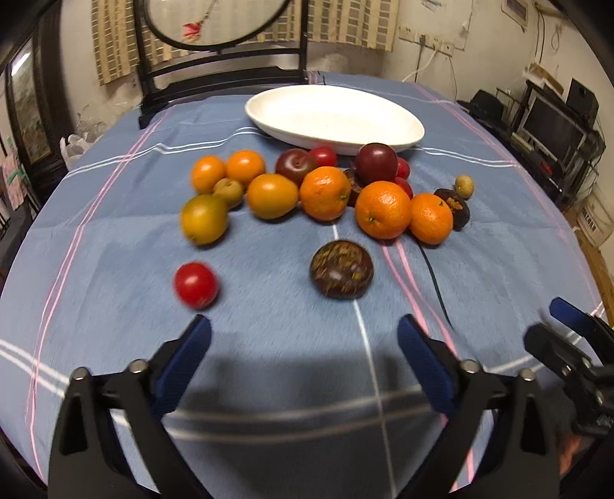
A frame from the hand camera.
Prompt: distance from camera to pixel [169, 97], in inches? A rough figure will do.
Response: 14 in

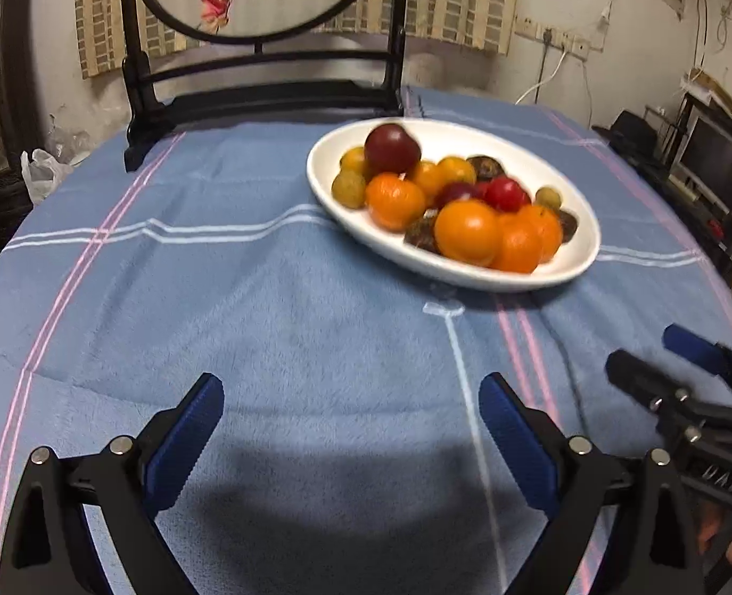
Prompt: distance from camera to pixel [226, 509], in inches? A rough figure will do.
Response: 4 in

